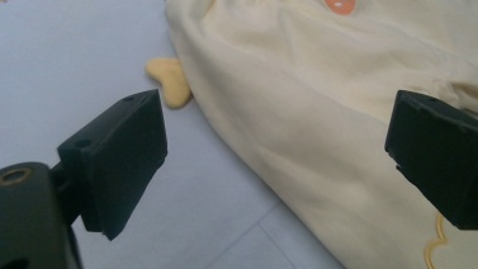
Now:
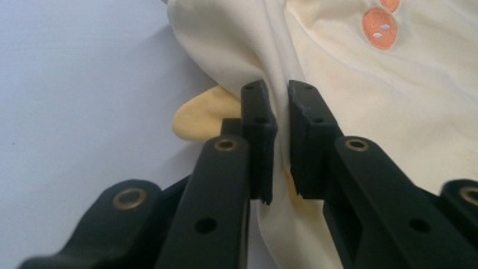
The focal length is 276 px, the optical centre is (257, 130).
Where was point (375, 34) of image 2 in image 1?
[336, 4]
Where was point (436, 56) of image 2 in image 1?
[394, 18]
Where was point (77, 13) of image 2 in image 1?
[124, 10]
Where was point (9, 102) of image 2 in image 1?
[84, 61]
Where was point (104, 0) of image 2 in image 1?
[141, 2]
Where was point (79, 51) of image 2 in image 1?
[124, 32]
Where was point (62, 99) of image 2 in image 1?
[113, 59]
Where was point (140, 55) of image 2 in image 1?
[162, 32]
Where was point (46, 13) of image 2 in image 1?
[106, 12]
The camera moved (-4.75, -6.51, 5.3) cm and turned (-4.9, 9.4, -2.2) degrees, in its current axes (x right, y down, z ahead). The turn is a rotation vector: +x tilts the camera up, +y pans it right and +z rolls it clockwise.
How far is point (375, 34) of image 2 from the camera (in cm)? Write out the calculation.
Match in image 1: (336, 4)
Lens distortion: small
With the camera's turn undone = (336, 4) rotated by (4.9, -9.4, 2.2) degrees = (296, -18)
Parallax in x = 296 - 375 = -79 px
Pixels from centre = 296 - 257 = 39 px
Depth = (focal length × move right - pixels from centre × move ahead) / parallax = (276 × (-4.75) - 39 × 5.3) / (-79) = (-1311 - 206.7) / (-79) = -1517.7 / (-79) = 19.2 cm
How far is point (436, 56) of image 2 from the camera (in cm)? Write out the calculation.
Match in image 1: (394, 18)
Lens distortion: small
With the camera's turn undone = (394, 18) rotated by (4.9, -9.4, 2.2) degrees = (350, 2)
Parallax in x = 350 - 436 = -86 px
Pixels from centre = 350 - 257 = 93 px
Depth = (focal length × move right - pixels from centre × move ahead) / parallax = (276 × (-4.75) - 93 × 5.3) / (-86) = (-1311 - 492.9) / (-86) = -1803.9 / (-86) = 21.0 cm
